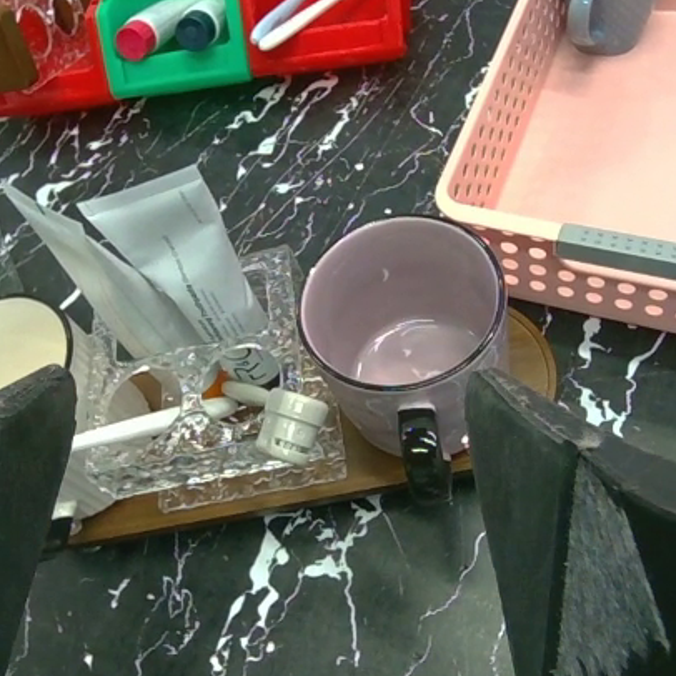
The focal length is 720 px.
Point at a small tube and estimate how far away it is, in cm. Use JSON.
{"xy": [288, 427], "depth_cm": 28.3}
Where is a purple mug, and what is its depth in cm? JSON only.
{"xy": [405, 310], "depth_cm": 36.9}
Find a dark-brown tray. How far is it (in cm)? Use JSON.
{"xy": [347, 473], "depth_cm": 36.5}
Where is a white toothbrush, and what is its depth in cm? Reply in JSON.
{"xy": [132, 430], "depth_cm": 30.5}
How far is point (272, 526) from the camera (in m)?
0.383
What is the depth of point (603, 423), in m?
0.366
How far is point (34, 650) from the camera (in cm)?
38.1
